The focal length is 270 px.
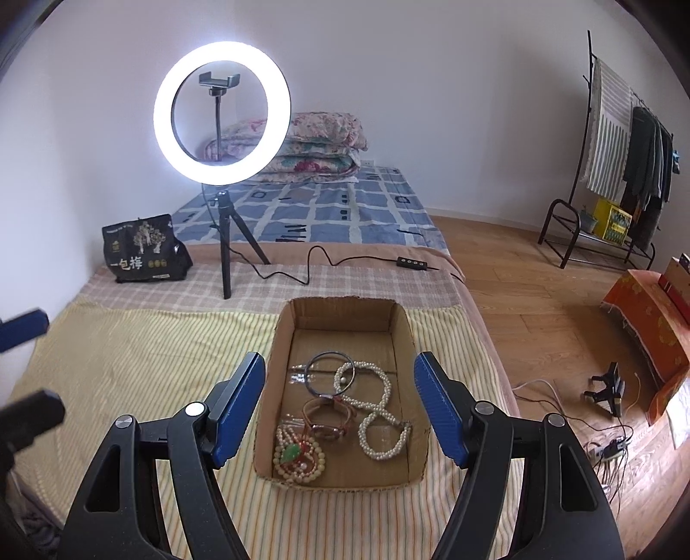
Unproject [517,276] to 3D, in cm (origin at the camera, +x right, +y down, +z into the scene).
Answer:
(92.3, -5.1, 115.6)

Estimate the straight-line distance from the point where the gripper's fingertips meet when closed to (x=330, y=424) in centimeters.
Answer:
21.0

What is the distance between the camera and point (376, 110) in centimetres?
131.4

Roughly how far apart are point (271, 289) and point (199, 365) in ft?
0.684

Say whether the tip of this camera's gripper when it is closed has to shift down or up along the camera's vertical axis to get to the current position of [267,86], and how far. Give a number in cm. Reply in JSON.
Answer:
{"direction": "up", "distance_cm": 32.6}

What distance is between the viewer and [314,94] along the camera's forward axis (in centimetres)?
126.5

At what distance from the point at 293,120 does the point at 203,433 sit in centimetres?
119.0

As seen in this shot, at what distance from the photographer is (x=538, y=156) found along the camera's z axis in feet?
4.291

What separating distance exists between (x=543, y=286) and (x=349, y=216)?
3.576 feet

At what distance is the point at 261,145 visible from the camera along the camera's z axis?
363mm

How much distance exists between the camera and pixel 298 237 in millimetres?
715

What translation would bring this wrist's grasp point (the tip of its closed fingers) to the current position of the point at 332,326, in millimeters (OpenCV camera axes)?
(-12, 25, 281)

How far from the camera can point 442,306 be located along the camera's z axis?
46.8 cm

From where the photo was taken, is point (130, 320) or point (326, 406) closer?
point (326, 406)

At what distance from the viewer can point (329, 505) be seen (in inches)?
8.36

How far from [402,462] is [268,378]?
0.184 metres

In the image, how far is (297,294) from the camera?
497 millimetres

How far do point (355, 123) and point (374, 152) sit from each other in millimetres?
422

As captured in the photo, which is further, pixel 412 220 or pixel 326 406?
pixel 412 220

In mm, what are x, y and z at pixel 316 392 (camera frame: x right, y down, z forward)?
(-29, 136, 323)

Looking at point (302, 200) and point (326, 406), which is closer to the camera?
point (326, 406)

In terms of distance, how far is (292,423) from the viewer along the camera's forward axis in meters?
0.291

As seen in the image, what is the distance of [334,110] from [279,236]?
110.1 centimetres

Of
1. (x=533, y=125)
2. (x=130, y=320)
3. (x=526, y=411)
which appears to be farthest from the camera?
(x=533, y=125)

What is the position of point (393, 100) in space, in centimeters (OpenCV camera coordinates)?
(31.9, -109.8, 126.4)

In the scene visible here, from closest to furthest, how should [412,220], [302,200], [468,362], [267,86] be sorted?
[267,86] → [468,362] → [412,220] → [302,200]

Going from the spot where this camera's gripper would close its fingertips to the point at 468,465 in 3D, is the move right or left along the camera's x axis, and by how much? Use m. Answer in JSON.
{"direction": "right", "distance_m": 0.036}
